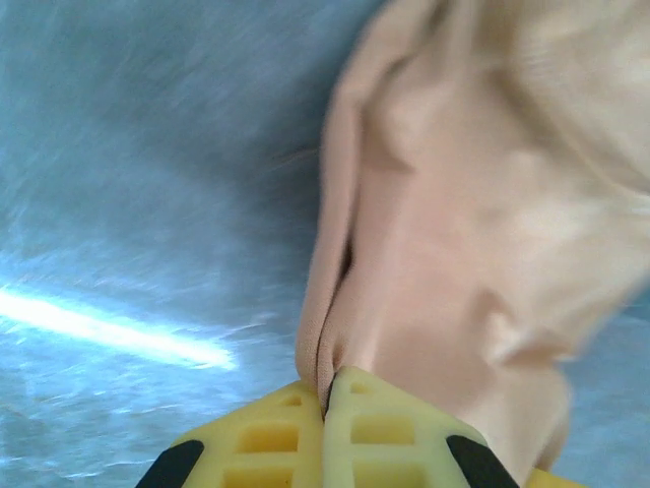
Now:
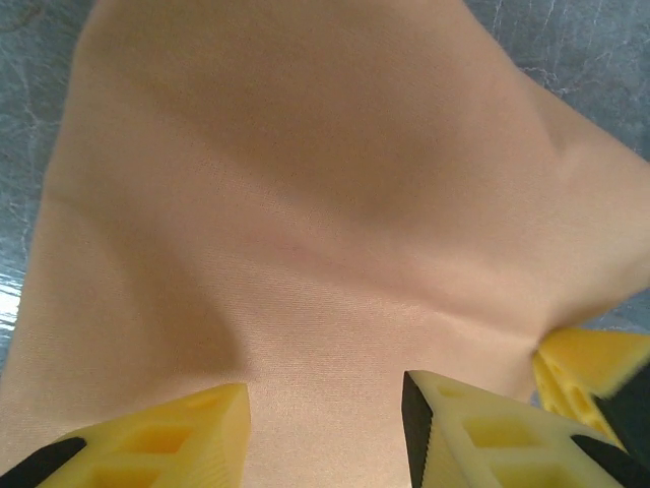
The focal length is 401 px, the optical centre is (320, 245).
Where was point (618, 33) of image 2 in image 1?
out of view
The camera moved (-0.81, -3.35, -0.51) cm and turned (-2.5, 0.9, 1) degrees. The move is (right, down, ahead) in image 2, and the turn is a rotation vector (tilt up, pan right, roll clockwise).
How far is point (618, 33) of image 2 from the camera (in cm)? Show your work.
Match in image 1: out of view, so can't triangulate
Depth by eye ~ 15.6 cm
